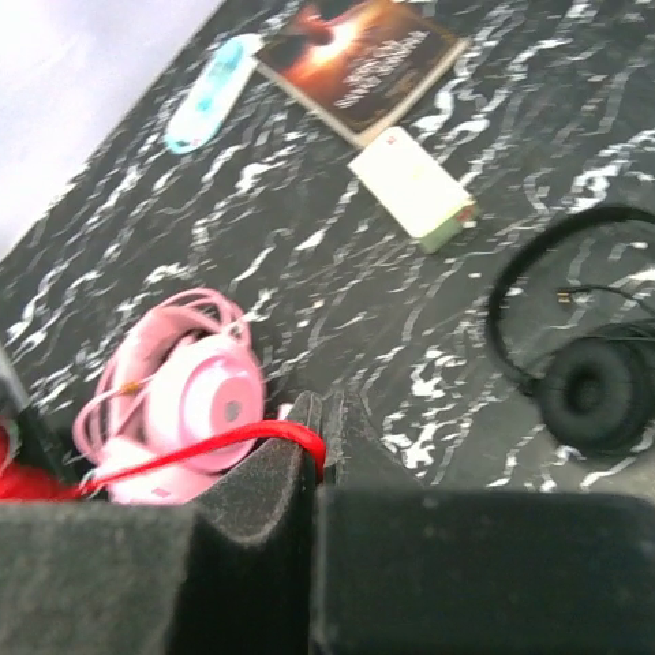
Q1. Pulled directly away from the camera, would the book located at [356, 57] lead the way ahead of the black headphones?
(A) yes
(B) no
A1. (A) yes

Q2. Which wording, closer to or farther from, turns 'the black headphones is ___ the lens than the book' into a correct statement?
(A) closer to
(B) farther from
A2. (A) closer to

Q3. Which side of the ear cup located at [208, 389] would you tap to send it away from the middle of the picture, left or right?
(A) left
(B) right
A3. (B) right

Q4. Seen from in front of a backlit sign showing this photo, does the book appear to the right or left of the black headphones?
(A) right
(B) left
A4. (B) left

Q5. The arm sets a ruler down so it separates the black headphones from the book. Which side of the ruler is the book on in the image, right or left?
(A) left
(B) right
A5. (A) left

